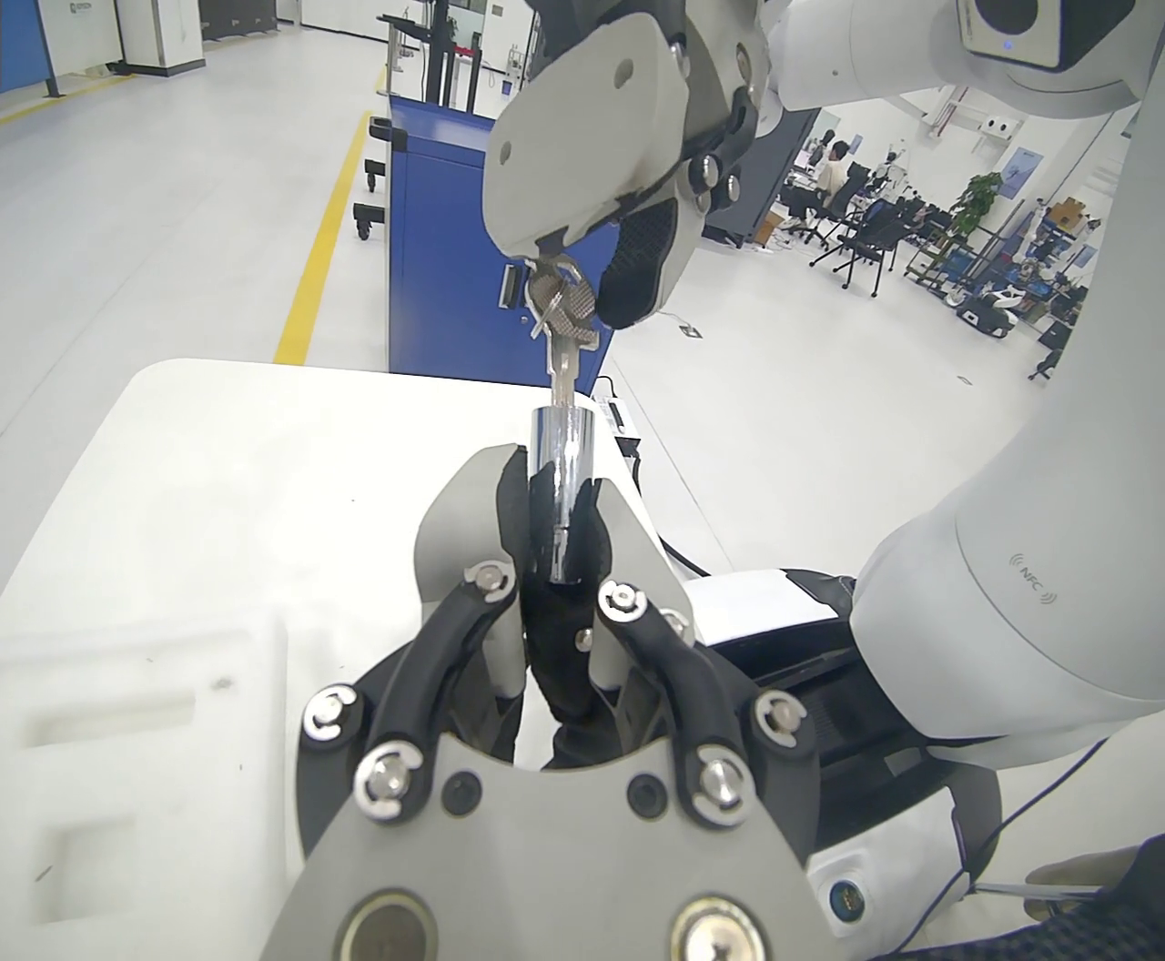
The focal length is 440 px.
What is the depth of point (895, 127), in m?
5.332
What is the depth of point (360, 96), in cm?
472.0
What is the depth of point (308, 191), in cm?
254.2
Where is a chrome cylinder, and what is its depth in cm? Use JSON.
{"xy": [564, 431], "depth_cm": 12.2}
